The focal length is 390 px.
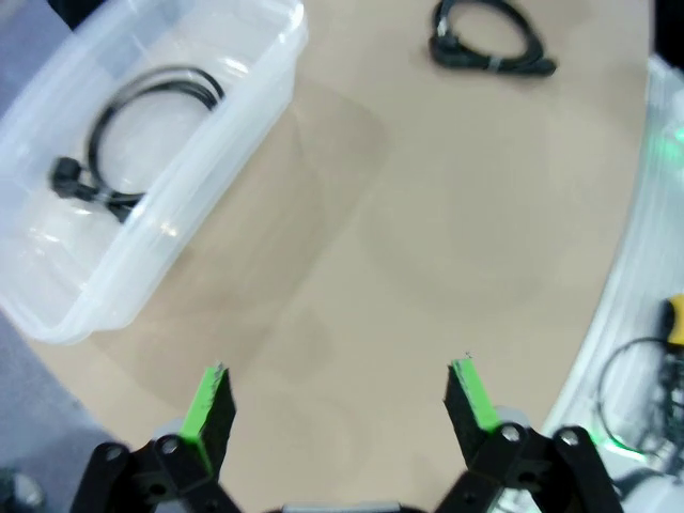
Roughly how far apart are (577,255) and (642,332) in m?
0.29

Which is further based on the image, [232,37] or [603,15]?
[603,15]

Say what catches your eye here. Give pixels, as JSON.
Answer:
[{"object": "clear plastic bin", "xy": [271, 75]}]

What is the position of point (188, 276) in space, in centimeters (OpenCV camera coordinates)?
(-13.9, 1.2, 33.2)

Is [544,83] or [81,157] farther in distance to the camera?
[544,83]

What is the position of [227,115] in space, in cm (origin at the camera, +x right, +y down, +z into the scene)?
(-7.9, -10.2, 24.7)

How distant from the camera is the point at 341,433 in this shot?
1.005 feet

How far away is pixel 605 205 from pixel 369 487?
1.248ft

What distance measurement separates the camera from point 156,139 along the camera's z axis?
0.35m

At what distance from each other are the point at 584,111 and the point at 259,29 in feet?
1.27

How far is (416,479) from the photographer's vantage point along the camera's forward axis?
0.977 ft

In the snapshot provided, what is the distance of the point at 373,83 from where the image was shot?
1.252 ft

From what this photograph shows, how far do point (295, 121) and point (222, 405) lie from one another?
313 mm

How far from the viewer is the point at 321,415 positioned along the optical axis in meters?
0.31

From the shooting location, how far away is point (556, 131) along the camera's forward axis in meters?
0.38

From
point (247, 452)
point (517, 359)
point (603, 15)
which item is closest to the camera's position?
point (247, 452)

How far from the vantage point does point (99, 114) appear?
1.091 ft

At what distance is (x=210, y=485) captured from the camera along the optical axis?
0.08m
